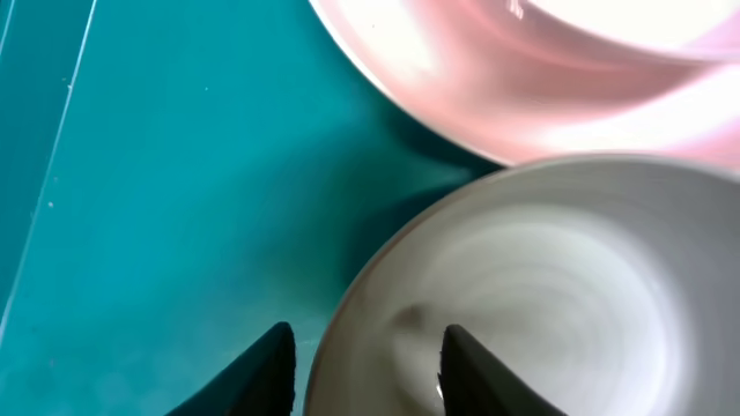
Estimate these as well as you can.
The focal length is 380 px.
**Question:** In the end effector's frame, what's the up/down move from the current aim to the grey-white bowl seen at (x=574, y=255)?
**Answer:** Up: 1.1 cm

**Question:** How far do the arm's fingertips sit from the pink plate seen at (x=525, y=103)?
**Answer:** Roughly 8.0 cm

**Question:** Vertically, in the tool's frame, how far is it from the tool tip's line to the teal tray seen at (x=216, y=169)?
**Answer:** Up: 3.0 cm

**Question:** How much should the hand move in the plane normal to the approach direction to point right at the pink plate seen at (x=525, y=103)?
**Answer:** Right: 4.6 cm, up: 5.3 cm

